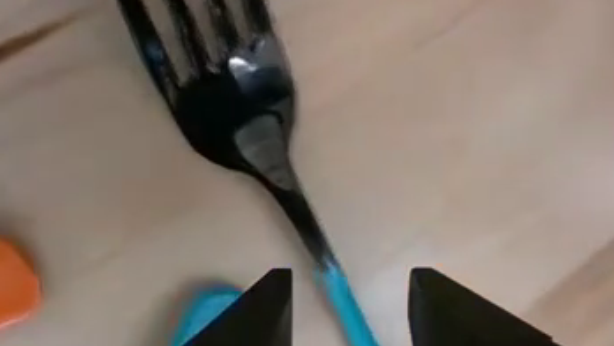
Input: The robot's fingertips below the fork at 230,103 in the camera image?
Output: yes
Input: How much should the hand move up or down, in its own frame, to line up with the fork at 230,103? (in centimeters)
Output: up: 3.3 cm
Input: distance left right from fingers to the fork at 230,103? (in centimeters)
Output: left: 2.3 cm
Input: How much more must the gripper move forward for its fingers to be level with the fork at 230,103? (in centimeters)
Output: 1.5 cm
